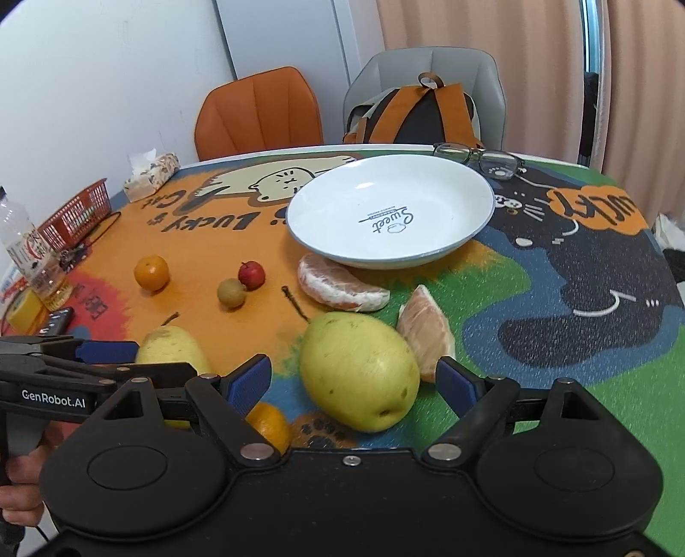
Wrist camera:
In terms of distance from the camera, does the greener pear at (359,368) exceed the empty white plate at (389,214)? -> nope
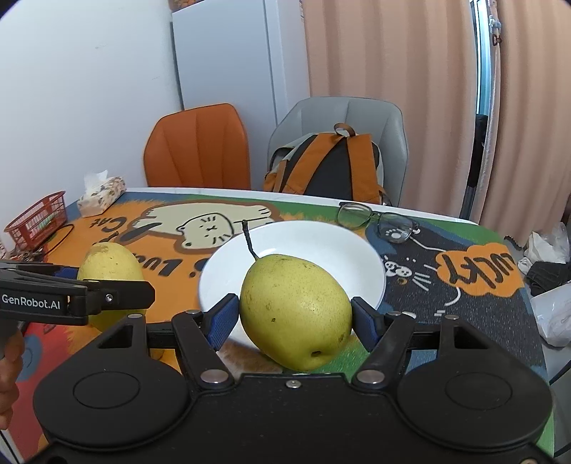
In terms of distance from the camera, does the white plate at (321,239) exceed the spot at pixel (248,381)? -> yep
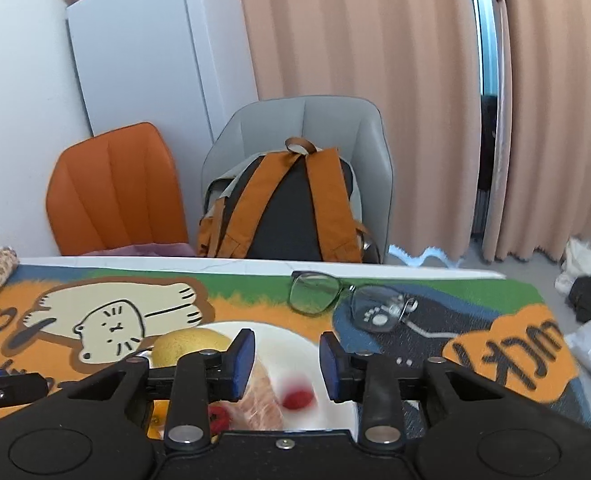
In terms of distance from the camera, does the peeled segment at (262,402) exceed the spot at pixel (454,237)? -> nope
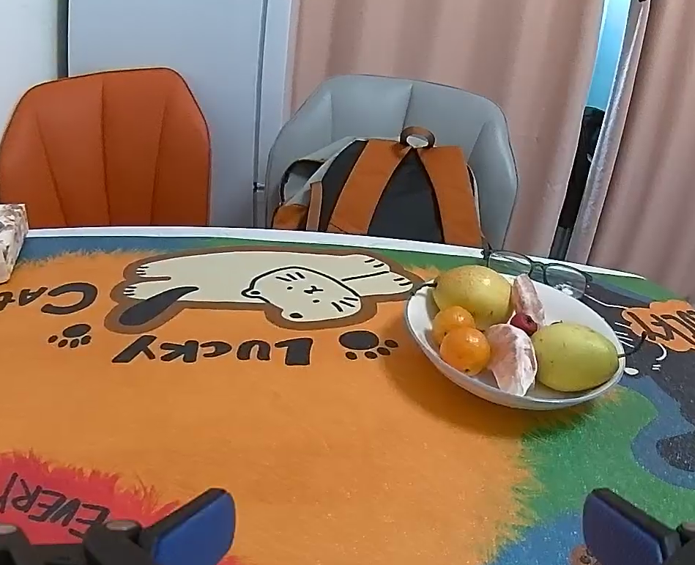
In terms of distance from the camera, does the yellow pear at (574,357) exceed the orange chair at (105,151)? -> nope
